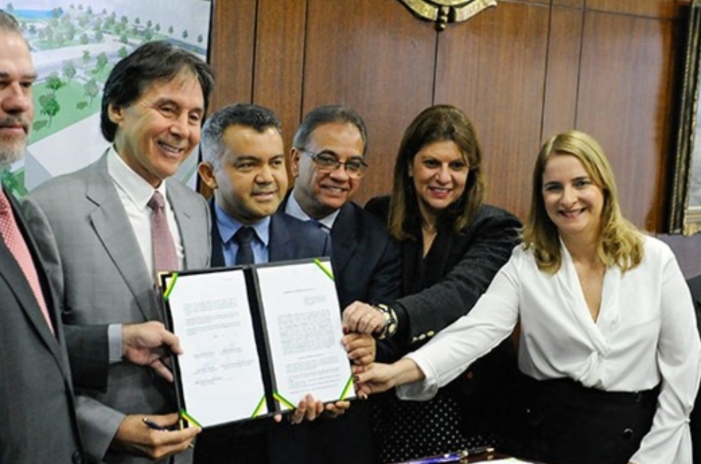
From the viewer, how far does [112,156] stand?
2.76 meters

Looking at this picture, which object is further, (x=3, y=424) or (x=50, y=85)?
(x=50, y=85)

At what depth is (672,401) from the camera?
131 inches

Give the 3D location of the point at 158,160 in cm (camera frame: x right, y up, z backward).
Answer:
(-43, 16, -271)

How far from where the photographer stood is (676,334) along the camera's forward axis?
3323 mm

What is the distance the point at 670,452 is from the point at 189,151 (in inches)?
61.5

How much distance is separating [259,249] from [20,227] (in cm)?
87

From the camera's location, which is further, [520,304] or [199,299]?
[520,304]

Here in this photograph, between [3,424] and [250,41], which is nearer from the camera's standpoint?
[3,424]

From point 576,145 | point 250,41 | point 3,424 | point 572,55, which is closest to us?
point 3,424

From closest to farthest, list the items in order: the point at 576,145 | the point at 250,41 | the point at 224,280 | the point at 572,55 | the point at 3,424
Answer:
the point at 3,424
the point at 224,280
the point at 576,145
the point at 250,41
the point at 572,55

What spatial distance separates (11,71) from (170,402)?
82 centimetres

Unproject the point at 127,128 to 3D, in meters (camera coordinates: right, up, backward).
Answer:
(-0.50, 0.23, -2.73)

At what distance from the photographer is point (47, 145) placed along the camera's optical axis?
334cm

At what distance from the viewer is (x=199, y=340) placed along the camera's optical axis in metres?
2.58

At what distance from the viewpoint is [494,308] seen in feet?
11.1

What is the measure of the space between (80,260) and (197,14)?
4.76 feet

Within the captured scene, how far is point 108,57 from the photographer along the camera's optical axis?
3.55 meters

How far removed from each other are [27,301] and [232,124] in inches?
38.9

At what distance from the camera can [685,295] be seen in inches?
132

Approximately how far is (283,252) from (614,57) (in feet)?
10.4

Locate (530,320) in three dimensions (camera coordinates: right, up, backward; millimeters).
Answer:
(498, -245, -3362)

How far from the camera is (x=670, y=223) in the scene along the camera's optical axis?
6189mm
